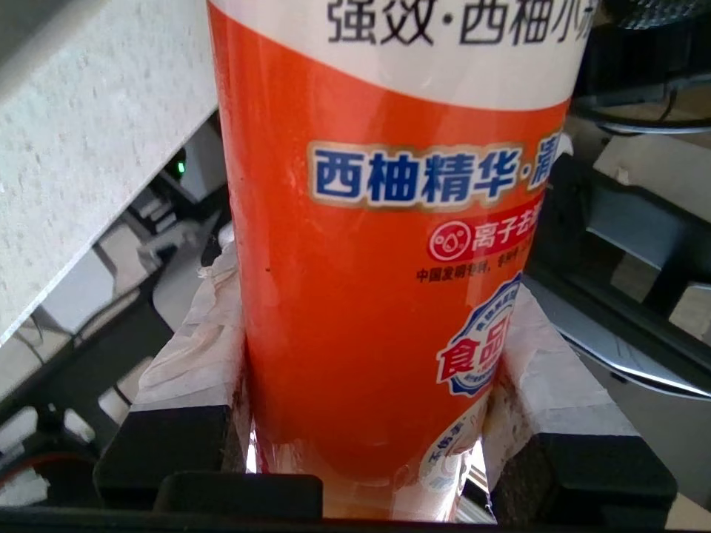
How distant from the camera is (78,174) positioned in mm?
279

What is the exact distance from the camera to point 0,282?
0.874 feet

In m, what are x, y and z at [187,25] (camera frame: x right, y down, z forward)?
(-0.106, -0.151, 0.293)

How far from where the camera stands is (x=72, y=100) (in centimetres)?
25.7

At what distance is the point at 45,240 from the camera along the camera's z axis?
279 millimetres

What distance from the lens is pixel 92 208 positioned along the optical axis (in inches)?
11.68

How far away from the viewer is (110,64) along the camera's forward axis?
10.43 inches

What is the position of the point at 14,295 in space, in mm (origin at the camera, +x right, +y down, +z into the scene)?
(-211, 18, 278)

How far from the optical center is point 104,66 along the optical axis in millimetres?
263

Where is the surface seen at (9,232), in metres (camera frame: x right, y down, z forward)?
(-0.199, -0.020, 0.258)

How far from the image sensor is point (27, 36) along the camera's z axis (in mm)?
237

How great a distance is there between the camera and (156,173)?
349mm
